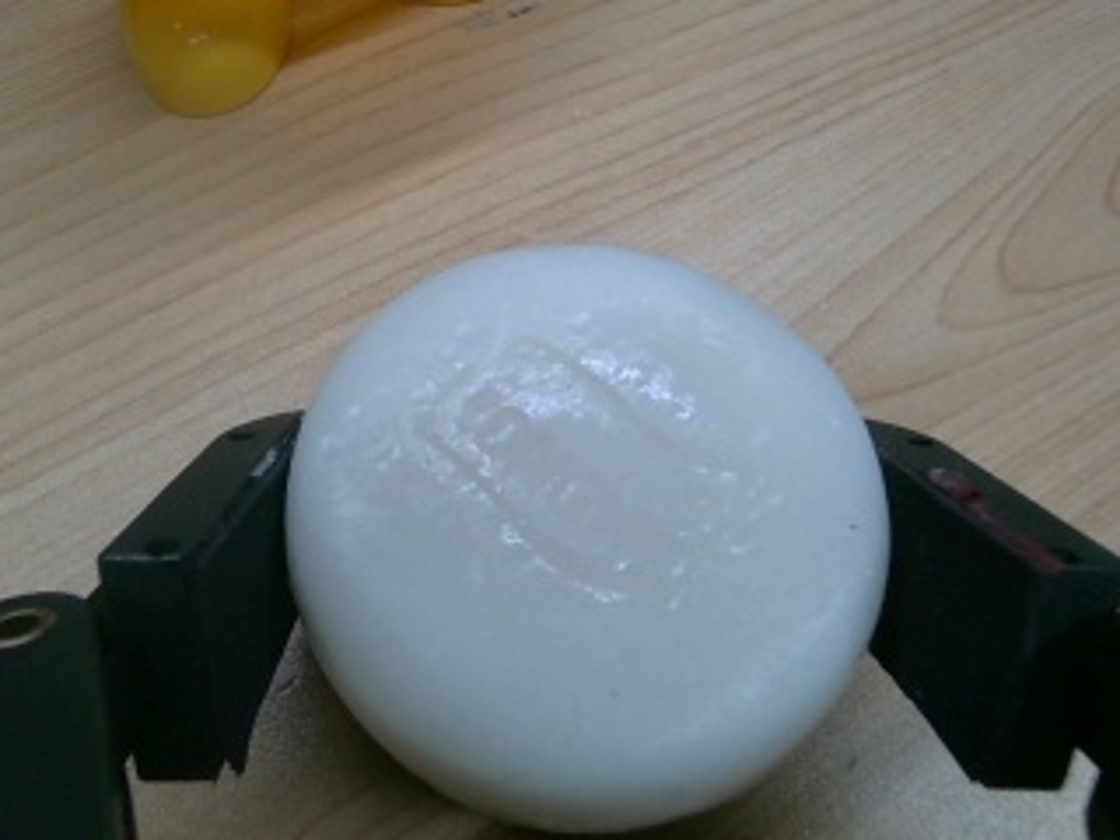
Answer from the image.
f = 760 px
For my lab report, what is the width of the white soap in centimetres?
That'd be about 5.9 centimetres.
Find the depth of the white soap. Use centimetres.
7.2 centimetres.
